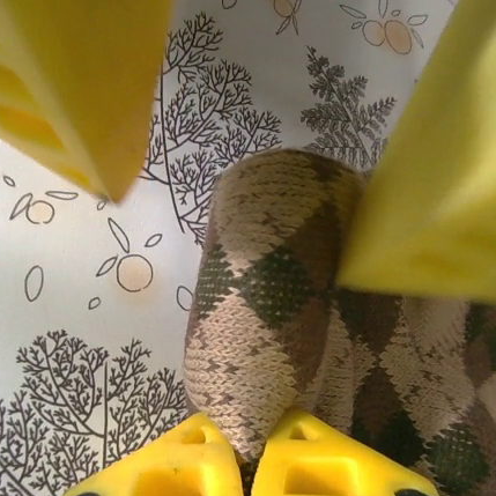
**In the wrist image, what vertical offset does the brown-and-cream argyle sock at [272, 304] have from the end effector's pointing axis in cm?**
up 3.2 centimeters

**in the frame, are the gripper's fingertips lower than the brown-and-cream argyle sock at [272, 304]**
yes

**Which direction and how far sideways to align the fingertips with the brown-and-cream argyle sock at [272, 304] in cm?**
right 0.4 centimeters

